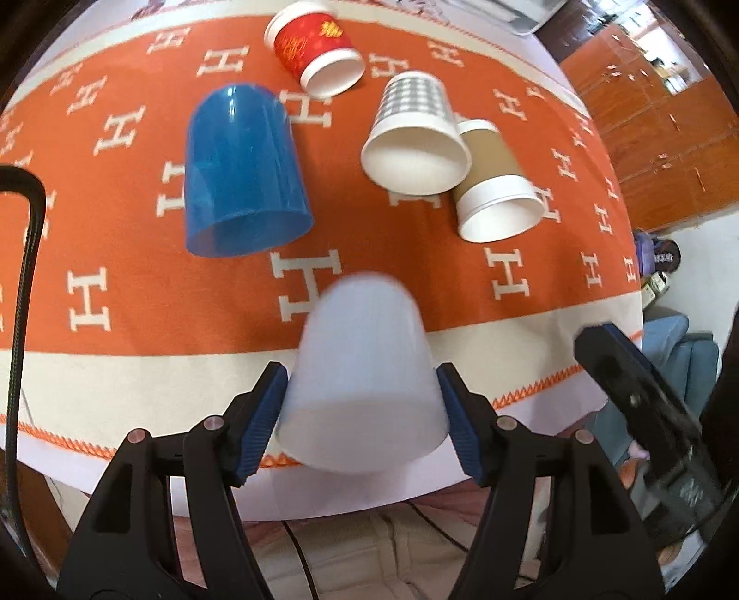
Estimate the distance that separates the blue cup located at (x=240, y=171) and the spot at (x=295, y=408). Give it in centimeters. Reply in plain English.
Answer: Between the blue cup located at (x=240, y=171) and the spot at (x=295, y=408), the distance is 12.1cm.
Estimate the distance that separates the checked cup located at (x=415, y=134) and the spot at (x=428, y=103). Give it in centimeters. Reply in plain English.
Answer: Between the checked cup located at (x=415, y=134) and the spot at (x=428, y=103), the distance is 2.8cm.
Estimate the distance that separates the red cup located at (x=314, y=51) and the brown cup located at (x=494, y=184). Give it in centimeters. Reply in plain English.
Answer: Between the red cup located at (x=314, y=51) and the brown cup located at (x=494, y=184), the distance is 18.0cm.
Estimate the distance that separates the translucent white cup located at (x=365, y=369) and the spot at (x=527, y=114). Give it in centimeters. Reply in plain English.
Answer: Between the translucent white cup located at (x=365, y=369) and the spot at (x=527, y=114), the distance is 43.1cm.
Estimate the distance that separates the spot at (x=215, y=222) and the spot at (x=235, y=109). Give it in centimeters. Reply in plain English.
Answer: Between the spot at (x=215, y=222) and the spot at (x=235, y=109), the distance is 7.8cm.
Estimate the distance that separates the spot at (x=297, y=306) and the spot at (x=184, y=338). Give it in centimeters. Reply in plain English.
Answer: Between the spot at (x=297, y=306) and the spot at (x=184, y=338), the distance is 8.5cm.
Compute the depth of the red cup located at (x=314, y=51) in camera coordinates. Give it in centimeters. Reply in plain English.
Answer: In this image, the depth of the red cup located at (x=314, y=51) is roughly 16.7cm.
